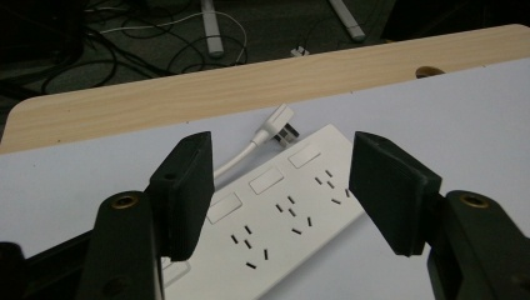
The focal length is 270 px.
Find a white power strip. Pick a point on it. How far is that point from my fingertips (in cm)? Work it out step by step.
Where the fingertips would meet: at (289, 154), depth ≈ 11.2 cm
White power strip: at (279, 213), depth ≈ 22.2 cm
Forward = object depth − fingertip depth = 22.2 − 11.2 = 11.0 cm
Right of the fingertips ≈ 0.2 cm
Down from the fingertips ≈ 4.9 cm
Total distance = √(forward² + right² + down²) = √(11.0² + 0.2² + 4.9²) = 12.0 cm
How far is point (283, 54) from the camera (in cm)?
128.9
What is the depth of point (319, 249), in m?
0.23
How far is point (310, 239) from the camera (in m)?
0.21
